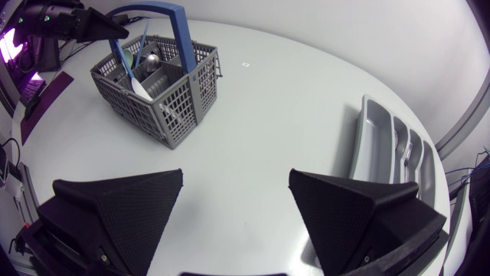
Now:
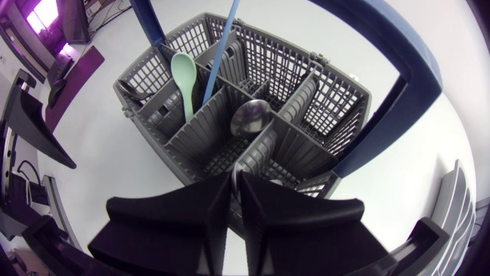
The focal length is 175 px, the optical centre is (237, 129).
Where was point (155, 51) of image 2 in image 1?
[113, 55]
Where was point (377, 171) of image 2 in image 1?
[265, 113]
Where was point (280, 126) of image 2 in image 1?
[165, 68]
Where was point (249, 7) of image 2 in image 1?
hidden
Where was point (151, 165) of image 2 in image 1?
[104, 131]
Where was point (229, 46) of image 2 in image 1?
[152, 50]
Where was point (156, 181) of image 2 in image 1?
[107, 139]
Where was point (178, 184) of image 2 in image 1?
[121, 137]
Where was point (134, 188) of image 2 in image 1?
[91, 148]
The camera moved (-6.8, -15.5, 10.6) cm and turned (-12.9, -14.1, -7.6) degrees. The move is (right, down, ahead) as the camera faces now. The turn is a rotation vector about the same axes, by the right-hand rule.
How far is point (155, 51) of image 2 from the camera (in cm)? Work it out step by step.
Match in image 1: (113, 55)
Lens distortion: too large to triangulate
Estimated depth ≈ 17.7 cm
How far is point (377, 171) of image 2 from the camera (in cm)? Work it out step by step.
Match in image 1: (265, 113)
Lens distortion: too large to triangulate
Estimated depth ≈ 19.5 cm
